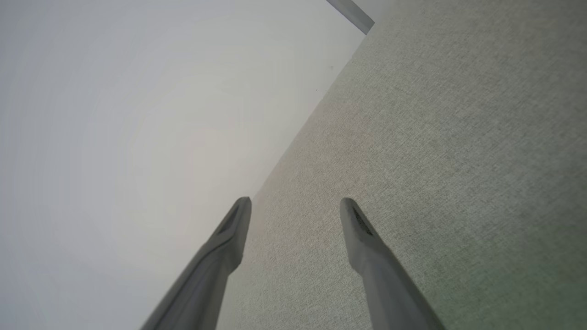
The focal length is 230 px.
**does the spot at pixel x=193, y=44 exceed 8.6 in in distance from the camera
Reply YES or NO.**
YES

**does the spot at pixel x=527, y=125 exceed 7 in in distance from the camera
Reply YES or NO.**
NO

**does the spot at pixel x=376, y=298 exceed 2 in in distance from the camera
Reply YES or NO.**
YES

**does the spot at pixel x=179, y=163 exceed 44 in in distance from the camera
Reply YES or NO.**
NO

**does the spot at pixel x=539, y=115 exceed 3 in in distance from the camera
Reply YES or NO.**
YES

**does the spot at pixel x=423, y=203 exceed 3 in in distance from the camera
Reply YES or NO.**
YES

